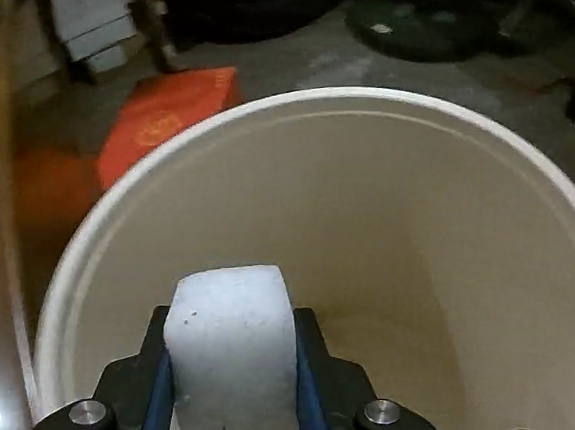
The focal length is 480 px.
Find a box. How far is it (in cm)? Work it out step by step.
Location: (168, 103)
Opposite edges: (102, 149), (227, 67)
Size in pixels = √((227 − 102)² + (149 − 67)²) = 149 px
Real size ≈ 28.5 cm
Depth = focal length × real size / size in pixels = 480 × 28.5 / 149 = 91.8 cm
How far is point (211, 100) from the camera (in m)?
0.84
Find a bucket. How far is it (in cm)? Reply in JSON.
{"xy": [450, 262], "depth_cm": 29.9}
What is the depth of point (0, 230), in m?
0.27
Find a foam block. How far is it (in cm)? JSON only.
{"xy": [228, 328], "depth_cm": 10.4}
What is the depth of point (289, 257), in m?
0.33
